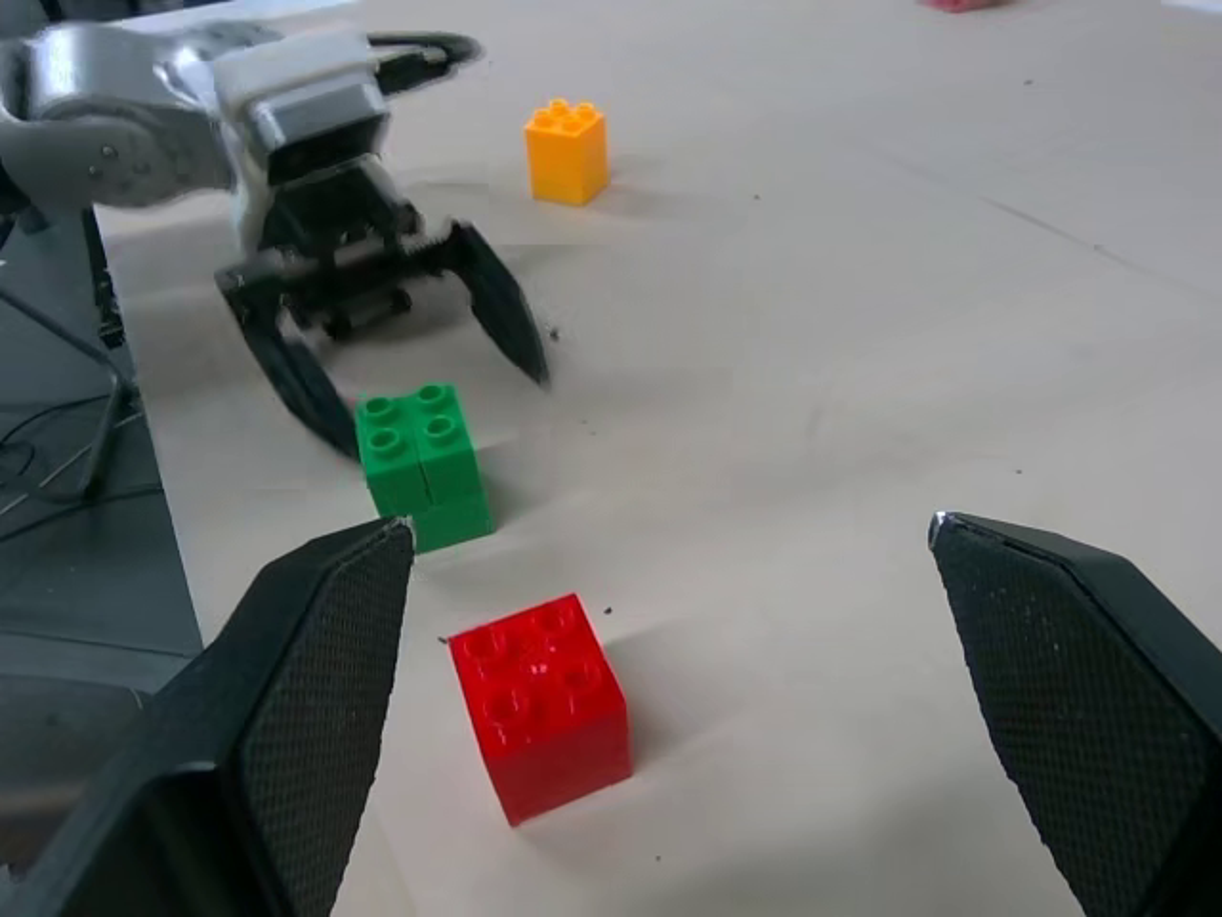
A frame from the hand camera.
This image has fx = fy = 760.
- physical length of the red cube located at (541, 688): 0.042 m.
- width of the red cube located at (541, 688): 0.029 m.
- the yellow-orange cube located at (566, 134) est. width: 0.039 m.
- the red cube located at (541, 688) camera range: 0.152 m.
- straight-line distance the red cube located at (541, 688) to the yellow-orange cube located at (566, 134): 0.285 m.
